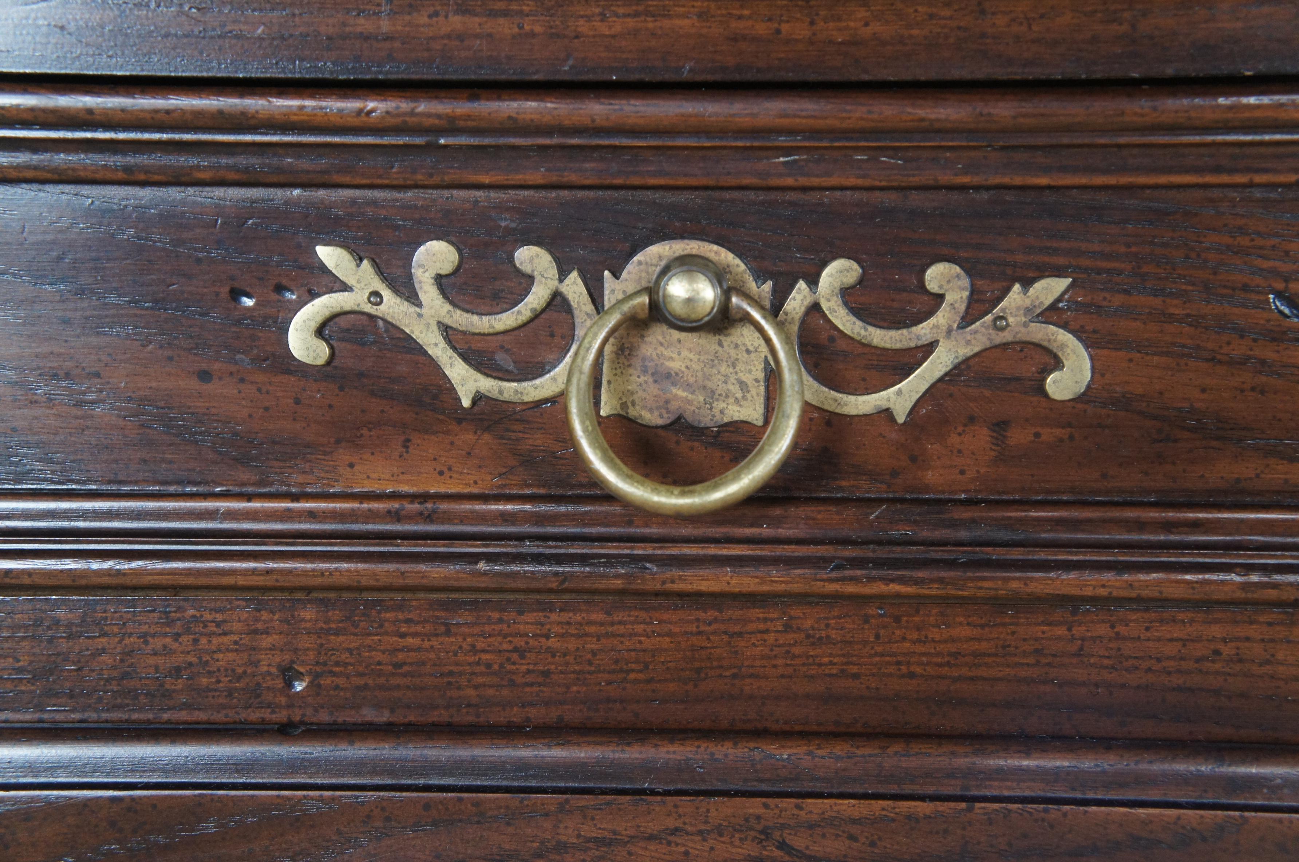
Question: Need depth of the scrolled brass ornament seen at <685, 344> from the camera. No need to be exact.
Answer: Estimated at 8 inches.

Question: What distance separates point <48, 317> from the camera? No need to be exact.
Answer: Its depth is about 8 inches.

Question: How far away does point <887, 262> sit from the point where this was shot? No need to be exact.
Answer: 7 inches.

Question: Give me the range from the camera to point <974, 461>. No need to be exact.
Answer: 8 inches or so.

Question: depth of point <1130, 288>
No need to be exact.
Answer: It's roughly 7 inches from the lens.

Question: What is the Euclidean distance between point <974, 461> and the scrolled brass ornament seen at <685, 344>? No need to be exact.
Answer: Looks like 3 inches.

